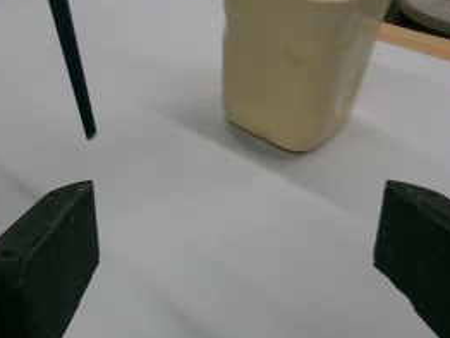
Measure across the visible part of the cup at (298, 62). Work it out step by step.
True size ≈ 9.3 cm
Edges: (224, 62), (368, 62)
Size in pixels = 368 − 224 = 144 px
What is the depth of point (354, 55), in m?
0.220
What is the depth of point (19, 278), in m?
0.063
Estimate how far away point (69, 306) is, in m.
0.082
